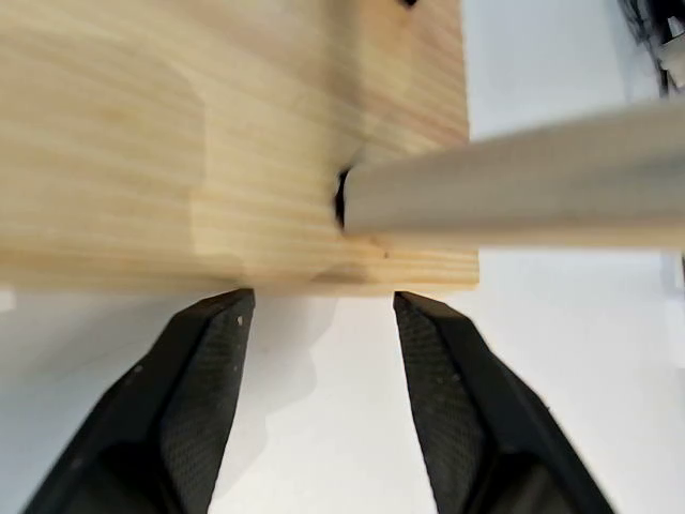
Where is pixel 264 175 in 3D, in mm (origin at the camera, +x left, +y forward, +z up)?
(23, 101, 31)

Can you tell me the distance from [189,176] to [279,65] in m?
0.050

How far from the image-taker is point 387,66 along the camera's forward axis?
13.7cm

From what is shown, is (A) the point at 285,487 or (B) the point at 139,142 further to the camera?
(A) the point at 285,487

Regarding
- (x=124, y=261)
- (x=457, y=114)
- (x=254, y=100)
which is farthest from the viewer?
(x=457, y=114)

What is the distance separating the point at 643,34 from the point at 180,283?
740 mm

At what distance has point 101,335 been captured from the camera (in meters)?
0.080

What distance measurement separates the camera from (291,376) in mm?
108

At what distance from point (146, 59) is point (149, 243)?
0.160 feet

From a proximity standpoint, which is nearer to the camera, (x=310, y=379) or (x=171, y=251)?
(x=171, y=251)

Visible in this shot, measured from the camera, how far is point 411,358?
8.8 cm

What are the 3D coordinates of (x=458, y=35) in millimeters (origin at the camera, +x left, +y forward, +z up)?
(-64, 171, 127)

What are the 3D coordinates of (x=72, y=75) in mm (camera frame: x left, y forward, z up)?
(63, 76, 48)

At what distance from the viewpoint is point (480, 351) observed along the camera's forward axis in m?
0.065

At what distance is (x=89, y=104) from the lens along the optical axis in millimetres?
78

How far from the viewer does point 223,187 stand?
9.4cm

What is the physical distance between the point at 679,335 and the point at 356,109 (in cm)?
47.3

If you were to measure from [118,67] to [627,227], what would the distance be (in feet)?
0.401

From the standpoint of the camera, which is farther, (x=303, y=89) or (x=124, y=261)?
(x=303, y=89)

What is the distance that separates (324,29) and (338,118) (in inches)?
1.26

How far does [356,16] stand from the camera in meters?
0.127

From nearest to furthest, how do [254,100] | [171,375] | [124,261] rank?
[171,375]
[124,261]
[254,100]

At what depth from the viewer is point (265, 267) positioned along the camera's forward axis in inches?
3.91
